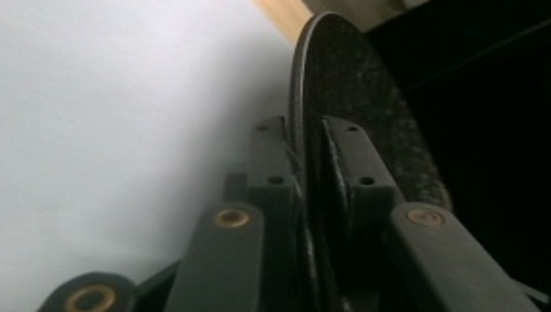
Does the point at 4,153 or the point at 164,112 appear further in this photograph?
the point at 164,112

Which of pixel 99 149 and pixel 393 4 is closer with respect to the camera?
pixel 99 149

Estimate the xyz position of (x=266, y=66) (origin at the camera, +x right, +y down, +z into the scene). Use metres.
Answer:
(-0.003, -0.032, 0.147)

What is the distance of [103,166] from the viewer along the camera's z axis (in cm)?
7.5

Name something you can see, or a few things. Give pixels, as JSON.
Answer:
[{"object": "plate", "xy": [357, 85]}]

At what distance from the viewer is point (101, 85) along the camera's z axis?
8.0cm

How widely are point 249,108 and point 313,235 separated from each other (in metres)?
0.046

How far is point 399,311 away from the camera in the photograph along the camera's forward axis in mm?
69

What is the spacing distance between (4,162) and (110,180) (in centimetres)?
1.9

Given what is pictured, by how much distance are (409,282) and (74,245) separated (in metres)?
0.051

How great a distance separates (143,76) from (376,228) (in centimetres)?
5.8

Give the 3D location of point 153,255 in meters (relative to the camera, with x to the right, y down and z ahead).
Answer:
(-0.022, 0.018, 0.076)

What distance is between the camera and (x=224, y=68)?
0.403 ft

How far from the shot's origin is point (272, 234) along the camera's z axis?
0.078 meters

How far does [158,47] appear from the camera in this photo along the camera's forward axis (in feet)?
0.322

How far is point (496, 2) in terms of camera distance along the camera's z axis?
3.635 ft

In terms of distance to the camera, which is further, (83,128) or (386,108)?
(386,108)

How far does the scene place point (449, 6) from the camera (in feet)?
3.907
